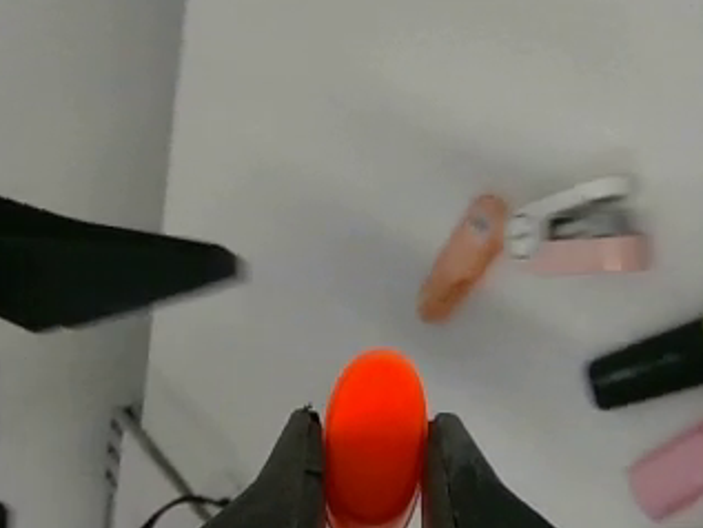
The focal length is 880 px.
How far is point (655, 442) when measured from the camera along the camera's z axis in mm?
370

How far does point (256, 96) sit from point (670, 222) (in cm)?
36.2

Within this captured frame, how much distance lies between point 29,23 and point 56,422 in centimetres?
39.0

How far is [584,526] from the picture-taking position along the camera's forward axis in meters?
0.403

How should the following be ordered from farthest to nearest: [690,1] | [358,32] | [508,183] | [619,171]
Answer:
1. [358,32]
2. [508,183]
3. [619,171]
4. [690,1]

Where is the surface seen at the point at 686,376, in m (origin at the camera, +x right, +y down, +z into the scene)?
(0.135, 0.045, 0.345)

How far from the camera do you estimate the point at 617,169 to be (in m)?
0.384

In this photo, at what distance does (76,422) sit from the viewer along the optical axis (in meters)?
0.903

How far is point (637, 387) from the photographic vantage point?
1.196ft

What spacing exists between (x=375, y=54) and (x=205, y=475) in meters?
0.392

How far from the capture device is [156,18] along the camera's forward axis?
31.96 inches

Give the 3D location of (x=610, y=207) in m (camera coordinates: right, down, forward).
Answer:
(0.113, -0.025, 0.376)

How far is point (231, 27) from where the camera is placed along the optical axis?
2.192ft

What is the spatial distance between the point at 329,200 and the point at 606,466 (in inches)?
10.19

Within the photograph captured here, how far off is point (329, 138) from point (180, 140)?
0.219 m

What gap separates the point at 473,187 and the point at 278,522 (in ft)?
1.251

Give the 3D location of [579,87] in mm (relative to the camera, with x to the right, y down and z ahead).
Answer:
(105, -81, 401)

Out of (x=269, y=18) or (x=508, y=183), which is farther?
(x=269, y=18)

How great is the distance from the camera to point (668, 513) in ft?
1.176

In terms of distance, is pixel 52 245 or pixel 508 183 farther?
pixel 508 183

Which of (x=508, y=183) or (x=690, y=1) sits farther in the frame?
(x=508, y=183)

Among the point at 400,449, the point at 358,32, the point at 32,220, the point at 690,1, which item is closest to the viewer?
the point at 400,449

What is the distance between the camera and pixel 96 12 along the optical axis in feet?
2.565
